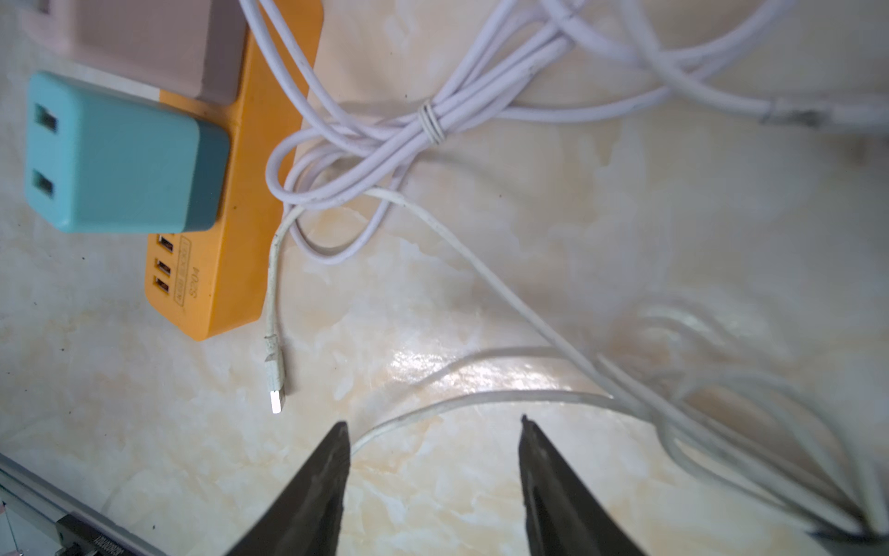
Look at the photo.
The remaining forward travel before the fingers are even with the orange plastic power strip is 6.0 cm.
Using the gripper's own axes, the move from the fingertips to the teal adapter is 9.6 cm to the left, 7.1 cm up and 3.5 cm forward.
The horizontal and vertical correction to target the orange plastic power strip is 10.4 cm to the left and 2.5 cm up.
